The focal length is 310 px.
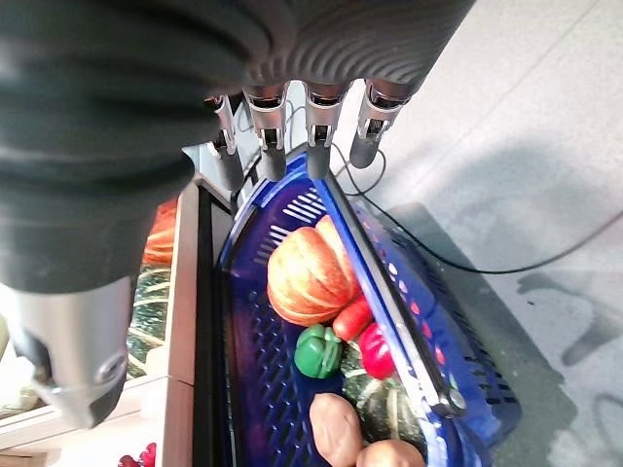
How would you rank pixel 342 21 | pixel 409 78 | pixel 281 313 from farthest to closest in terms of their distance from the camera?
pixel 281 313 → pixel 409 78 → pixel 342 21

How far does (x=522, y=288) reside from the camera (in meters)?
0.480

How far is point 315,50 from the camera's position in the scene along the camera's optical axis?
74mm

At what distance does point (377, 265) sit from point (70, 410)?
0.232 metres

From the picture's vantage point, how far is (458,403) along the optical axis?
19.9 centimetres

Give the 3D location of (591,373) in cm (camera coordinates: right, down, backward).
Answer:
(38.2, 15.8, -40.2)

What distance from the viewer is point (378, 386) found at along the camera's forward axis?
1.431 ft

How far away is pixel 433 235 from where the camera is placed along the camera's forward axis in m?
0.610

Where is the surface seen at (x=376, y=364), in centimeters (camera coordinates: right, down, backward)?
(9.8, 14.0, -38.3)

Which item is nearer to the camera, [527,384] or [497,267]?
[527,384]

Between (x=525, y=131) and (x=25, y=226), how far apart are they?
2.269 feet

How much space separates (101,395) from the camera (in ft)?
0.233

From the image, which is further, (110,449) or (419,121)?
(419,121)

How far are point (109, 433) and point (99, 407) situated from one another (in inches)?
20.95

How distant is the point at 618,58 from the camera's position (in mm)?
463

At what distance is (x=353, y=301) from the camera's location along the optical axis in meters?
0.476

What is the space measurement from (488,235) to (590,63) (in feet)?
1.031

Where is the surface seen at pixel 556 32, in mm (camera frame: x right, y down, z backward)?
(460, -389, -543)

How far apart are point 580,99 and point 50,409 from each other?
891mm

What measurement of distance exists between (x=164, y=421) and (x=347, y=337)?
0.837ft

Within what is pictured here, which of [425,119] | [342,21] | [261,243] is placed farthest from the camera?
[425,119]

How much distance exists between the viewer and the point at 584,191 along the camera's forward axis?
458mm

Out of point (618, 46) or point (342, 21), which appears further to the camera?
point (618, 46)
